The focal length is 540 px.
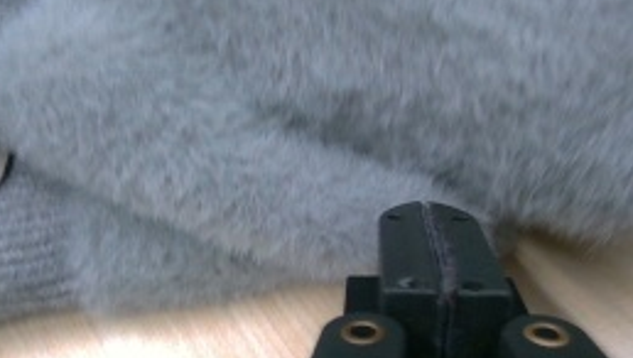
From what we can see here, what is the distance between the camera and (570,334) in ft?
0.212

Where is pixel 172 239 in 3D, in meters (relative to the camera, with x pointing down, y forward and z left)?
(0.015, 0.132, 0.034)

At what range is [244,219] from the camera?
12.3cm

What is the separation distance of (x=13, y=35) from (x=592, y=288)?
152mm

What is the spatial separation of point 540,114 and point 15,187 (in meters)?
0.130

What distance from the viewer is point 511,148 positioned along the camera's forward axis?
109 mm

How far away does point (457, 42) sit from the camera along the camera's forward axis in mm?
107

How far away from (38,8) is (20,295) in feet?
0.231

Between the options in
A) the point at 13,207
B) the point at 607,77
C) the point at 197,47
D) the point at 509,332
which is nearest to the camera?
the point at 509,332

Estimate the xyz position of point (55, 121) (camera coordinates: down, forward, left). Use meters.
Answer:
(-0.013, 0.128, 0.059)

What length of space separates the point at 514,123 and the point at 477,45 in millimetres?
18

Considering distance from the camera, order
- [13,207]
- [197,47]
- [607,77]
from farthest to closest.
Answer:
[13,207], [197,47], [607,77]

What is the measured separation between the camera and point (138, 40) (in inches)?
4.89

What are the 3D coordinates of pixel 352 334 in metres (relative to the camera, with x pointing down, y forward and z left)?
(0.021, 0.069, -0.005)

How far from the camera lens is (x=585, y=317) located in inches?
4.84

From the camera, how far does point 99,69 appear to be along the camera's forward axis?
125 millimetres

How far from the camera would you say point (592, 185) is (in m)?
0.104

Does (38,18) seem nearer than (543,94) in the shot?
No

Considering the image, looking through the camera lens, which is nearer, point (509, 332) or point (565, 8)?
point (509, 332)

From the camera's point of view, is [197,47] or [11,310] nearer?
[197,47]

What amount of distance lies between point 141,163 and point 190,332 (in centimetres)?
5.0

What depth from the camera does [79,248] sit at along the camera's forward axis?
0.446 ft

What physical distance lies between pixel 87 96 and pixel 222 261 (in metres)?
0.048
